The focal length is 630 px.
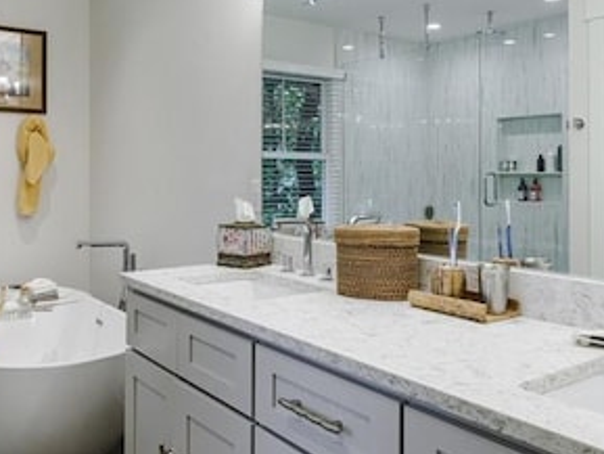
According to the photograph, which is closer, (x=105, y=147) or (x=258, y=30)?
(x=258, y=30)

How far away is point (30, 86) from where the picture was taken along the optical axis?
3.90 meters

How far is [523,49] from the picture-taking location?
64.0 inches

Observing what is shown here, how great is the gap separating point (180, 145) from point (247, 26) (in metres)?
0.77

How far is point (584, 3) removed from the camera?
1.49 metres

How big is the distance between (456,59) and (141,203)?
7.14ft

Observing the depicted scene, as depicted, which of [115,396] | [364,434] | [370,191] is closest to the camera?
[364,434]

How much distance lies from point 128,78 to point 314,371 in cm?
270

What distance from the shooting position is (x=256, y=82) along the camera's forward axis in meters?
2.55

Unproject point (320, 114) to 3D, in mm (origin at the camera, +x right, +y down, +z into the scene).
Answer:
(68, -427, 2352)

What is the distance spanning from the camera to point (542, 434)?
36.4 inches

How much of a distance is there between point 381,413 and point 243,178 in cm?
160

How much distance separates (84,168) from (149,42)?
3.95 feet

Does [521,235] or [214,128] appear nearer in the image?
[521,235]

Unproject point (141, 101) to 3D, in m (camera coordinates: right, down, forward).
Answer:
(-0.90, -0.70, 3.45)

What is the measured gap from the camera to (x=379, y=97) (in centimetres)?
210

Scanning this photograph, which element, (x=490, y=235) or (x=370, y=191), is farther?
(x=370, y=191)

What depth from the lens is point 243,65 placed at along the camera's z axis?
8.58 ft

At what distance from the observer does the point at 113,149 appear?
3.80 m

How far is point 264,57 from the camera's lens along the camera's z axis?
2.49 metres

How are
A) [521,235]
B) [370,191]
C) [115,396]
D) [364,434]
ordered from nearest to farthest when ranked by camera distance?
[364,434], [521,235], [370,191], [115,396]

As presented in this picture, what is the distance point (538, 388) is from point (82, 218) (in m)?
3.55

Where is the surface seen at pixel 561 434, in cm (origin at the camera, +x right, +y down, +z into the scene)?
(35, 28, 91)
